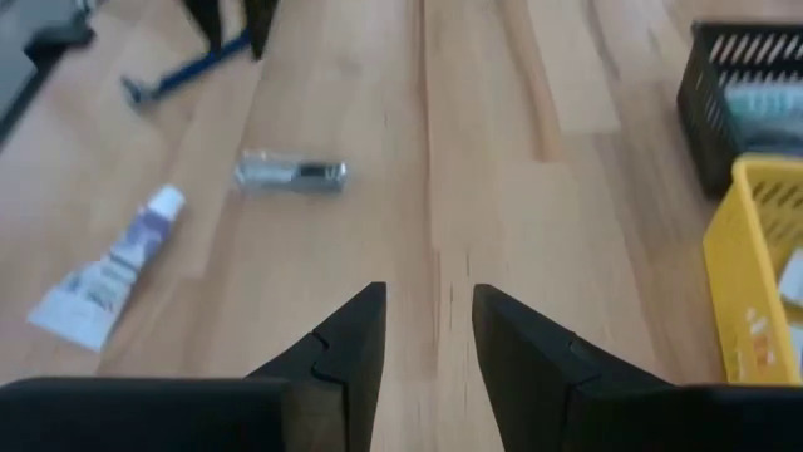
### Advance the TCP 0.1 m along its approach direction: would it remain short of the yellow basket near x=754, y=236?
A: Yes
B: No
B

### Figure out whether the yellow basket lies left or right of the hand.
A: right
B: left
A

